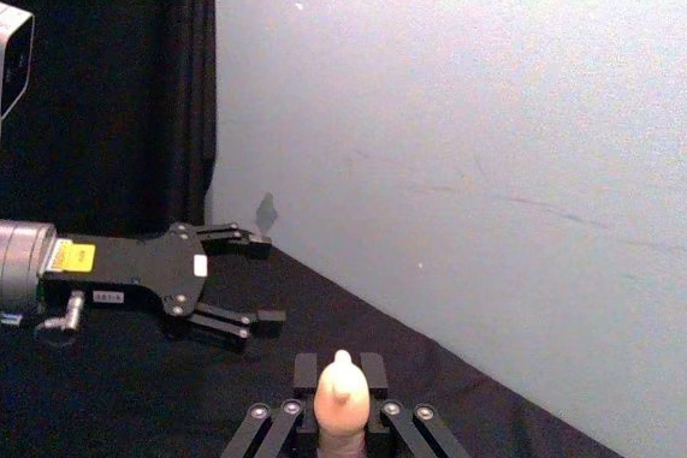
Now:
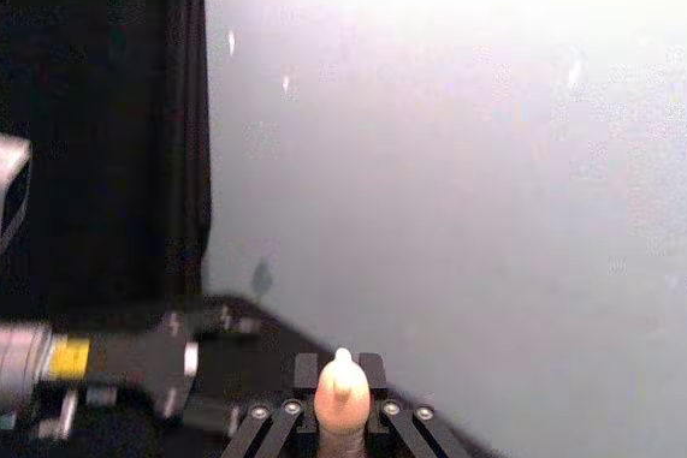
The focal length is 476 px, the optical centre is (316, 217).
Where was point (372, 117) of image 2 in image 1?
[389, 37]
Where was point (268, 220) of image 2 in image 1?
[275, 151]
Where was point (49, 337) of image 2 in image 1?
[55, 234]
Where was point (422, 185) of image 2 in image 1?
[440, 109]
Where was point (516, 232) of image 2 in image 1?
[538, 156]
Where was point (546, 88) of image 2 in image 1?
out of view
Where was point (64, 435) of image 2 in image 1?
[71, 327]
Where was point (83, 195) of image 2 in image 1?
[84, 121]
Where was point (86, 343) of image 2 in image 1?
[92, 243]
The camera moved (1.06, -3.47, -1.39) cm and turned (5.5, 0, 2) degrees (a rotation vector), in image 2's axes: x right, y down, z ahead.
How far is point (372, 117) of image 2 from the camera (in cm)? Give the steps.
In image 1: (389, 37)
Lens distortion: small
Without the rotation = (389, 37) rotated by (-5.5, 0, -2) degrees = (381, 85)
Shift in y = 85 − 117 = -32 px
Pixels from centre = 85 − 217 = -132 px
Depth = (focal length × move down − pixels from centre × move ahead) / shift = (476 × (-3.47) − (-132) × (-1.39)) / (-32) = (-1651.72 − 183.48) / (-32) = -1835.2 / (-32) = 57.4 cm
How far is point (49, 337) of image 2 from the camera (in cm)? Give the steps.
In image 1: (55, 234)
Lens distortion: small
Without the rotation = (55, 234) rotated by (-5.5, 0, -2) degrees = (54, 289)
Shift in y = 289 − 337 = -48 px
Pixels from centre = 289 − 217 = 72 px
Depth = (focal length × move down − pixels from centre × move ahead) / shift = (476 × (-3.47) − 72 × (-1.39)) / (-48) = (-1651.72 − (-100.08)) / (-48) = -1551.64 / (-48) = 32.3 cm
